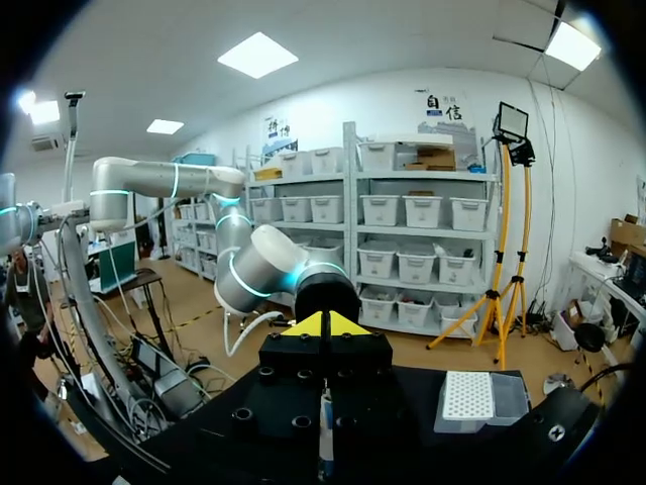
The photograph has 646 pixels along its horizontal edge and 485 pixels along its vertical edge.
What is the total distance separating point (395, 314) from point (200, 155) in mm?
3459

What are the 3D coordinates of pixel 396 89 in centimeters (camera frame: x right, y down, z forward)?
(71.8, -152.4, 174.9)

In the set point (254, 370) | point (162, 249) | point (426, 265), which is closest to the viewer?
point (254, 370)

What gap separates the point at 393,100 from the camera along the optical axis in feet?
5.879

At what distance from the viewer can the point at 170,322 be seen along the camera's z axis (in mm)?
1689

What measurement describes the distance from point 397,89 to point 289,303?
2498 mm

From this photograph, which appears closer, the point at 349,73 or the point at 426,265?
the point at 426,265

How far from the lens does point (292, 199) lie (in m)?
1.898

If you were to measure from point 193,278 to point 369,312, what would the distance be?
2.901m

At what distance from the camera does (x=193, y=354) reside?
1.311 meters

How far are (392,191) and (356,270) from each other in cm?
80.2

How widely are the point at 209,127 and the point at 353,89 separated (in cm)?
278.1

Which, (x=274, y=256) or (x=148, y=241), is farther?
(x=148, y=241)

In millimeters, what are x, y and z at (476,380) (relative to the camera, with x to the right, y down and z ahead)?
(300, 289, 271)

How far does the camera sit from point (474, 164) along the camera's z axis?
125.8 cm

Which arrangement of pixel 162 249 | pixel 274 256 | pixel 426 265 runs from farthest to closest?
1. pixel 162 249
2. pixel 426 265
3. pixel 274 256

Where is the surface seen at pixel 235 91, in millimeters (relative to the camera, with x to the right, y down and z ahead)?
(-1185, -1875, 2110)

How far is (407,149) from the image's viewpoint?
160.3 cm

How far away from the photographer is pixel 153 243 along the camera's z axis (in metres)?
4.548

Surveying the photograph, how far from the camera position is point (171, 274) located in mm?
3097

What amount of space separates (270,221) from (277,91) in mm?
1756

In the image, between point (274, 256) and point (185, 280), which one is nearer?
point (274, 256)

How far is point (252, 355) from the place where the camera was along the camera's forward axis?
1436 millimetres
